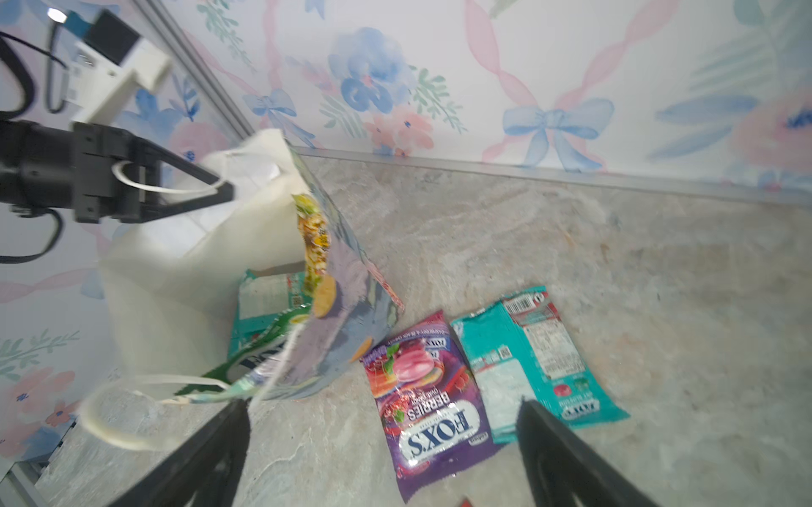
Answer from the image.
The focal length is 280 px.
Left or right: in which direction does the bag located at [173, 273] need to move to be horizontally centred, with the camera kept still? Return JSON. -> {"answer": "right"}
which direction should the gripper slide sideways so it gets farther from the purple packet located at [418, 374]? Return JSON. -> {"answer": "left"}
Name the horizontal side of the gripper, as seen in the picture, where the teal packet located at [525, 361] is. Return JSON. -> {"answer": "right"}
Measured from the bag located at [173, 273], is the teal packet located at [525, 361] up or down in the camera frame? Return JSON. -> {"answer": "down"}
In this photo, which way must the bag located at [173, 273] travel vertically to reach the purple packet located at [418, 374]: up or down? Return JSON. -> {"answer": "down"}
